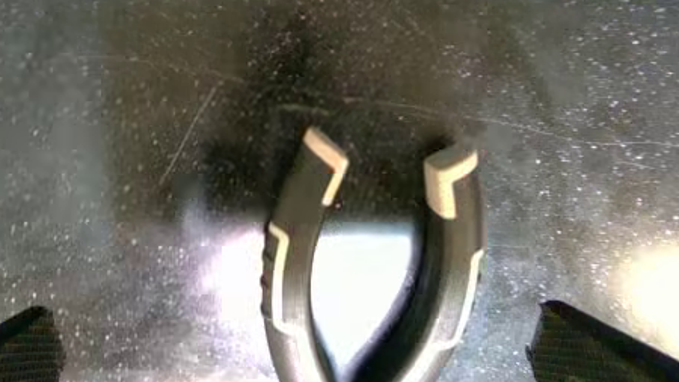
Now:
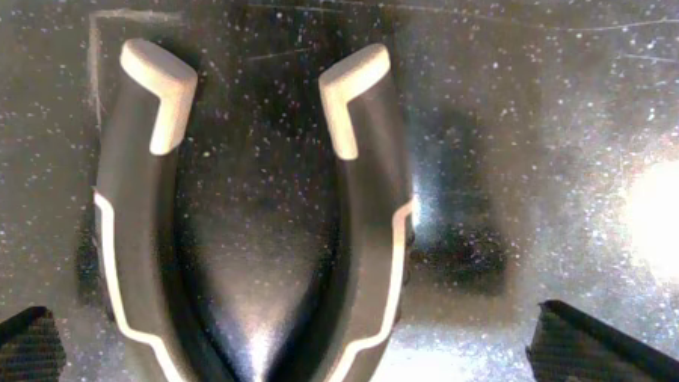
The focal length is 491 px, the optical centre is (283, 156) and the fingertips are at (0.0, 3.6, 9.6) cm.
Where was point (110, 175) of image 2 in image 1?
[286, 217]
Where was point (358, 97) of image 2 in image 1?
[459, 179]
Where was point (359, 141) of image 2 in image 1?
[457, 207]
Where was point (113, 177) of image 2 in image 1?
[288, 218]
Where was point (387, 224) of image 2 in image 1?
[466, 264]
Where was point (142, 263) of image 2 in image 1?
[300, 277]
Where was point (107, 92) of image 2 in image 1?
[277, 159]
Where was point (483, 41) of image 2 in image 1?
[531, 145]
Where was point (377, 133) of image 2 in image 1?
[468, 203]
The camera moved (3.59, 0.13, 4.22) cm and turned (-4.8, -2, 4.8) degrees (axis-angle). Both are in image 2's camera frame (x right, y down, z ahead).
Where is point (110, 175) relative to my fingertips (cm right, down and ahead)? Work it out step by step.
In image 1: (286, 217)
Lens distortion: small
Without the rotation = (286, 217) rotated by (4.8, 2, -4.8) degrees = (306, 174)
Parallax in x = 306 - 110 = 196 px
Pixels from centre = 306 - 283 = 23 px
Depth = (focal length × move right - pixels from centre × move ahead) / parallax = (491 × 3.59 - 23 × 4.22) / 196 = (1762.69 - 97.06) / 196 = 1665.63 / 196 = 8.5 cm
Right of the camera = (x - centre x) × depth / focal length = (110 - 283) × 8.5 / 491 = -3.0 cm
Down from the camera = (y - centre y) × depth / focal length = (175 - 156) × 8.5 / 491 = 0.3 cm
Offset = (right, down, depth) - fingertips = (-3.0, 0.3, 8.5) - (0.0, 3.6, 9.6) = (-3.0, -3.3, -1.1) cm
Between the fingers? no
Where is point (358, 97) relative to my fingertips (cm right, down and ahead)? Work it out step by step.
In image 1: (459, 179)
Lens distortion: small
Without the rotation = (459, 179) rotated by (4.8, 2, -4.8) degrees = (478, 122)
Parallax in x = 478 - 358 = 120 px
Pixels from centre = 478 - 283 = 195 px
Depth = (focal length × move right - pixels from centre × move ahead) / parallax = (491 × 3.59 - 195 × 4.22) / 120 = (1762.69 - 822.9) / 120 = 939.79 / 120 = 7.8 cm
Right of the camera = (x - centre x) × depth / focal length = (358 - 283) × 7.8 / 491 = 1.2 cm
Down from the camera = (y - centre y) × depth / focal length = (97 - 156) × 7.8 / 491 = -0.9 cm
Offset = (right, down, depth) - fingertips = (1.2, -0.9, 7.8) - (0.0, 3.6, 9.6) = (1.2, -4.5, -1.8) cm
Between the fingers? no
